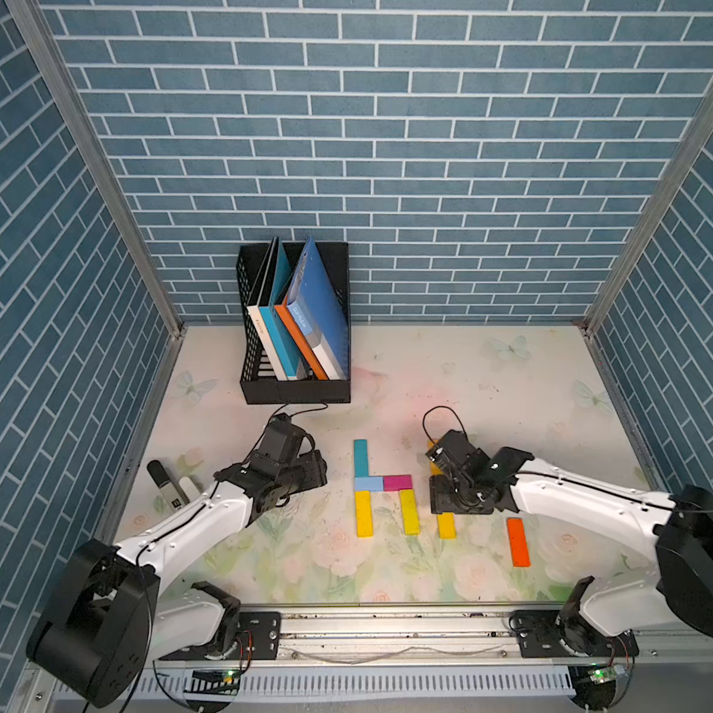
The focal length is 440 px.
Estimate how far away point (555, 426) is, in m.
1.03
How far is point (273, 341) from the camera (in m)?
0.91
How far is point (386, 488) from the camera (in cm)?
91.3
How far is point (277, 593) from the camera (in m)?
0.80
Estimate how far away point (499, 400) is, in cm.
108.9
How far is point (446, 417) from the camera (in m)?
1.05
